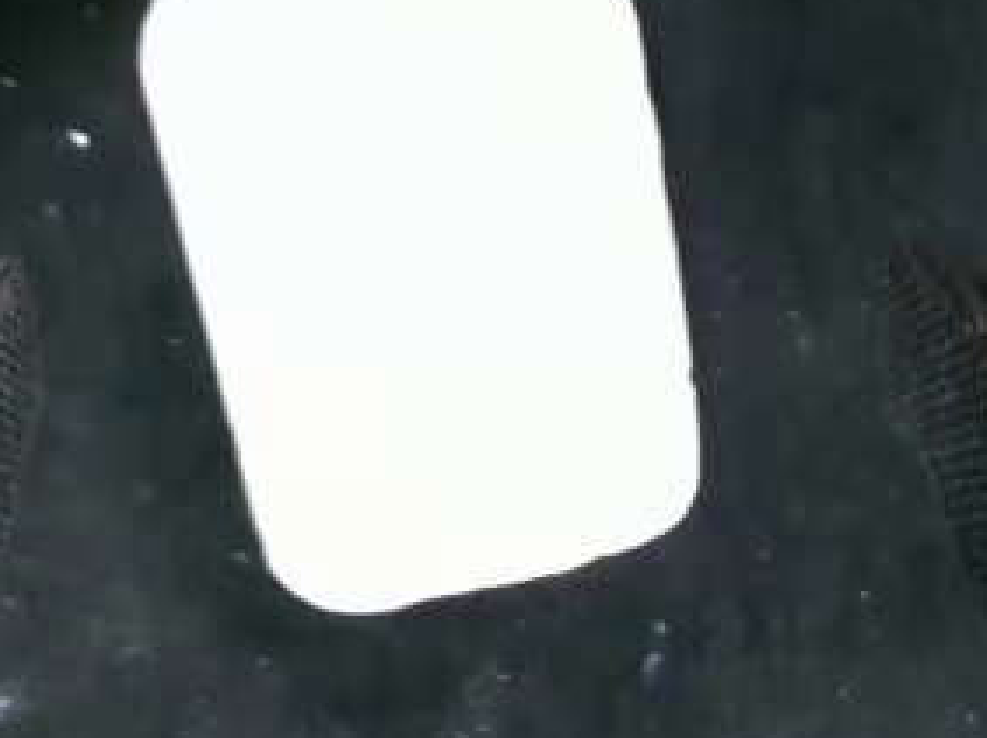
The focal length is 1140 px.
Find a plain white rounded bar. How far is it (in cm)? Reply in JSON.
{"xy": [421, 253], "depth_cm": 14.0}
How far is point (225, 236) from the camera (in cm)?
13.8
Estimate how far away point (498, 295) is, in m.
0.142
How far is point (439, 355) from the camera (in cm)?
14.3
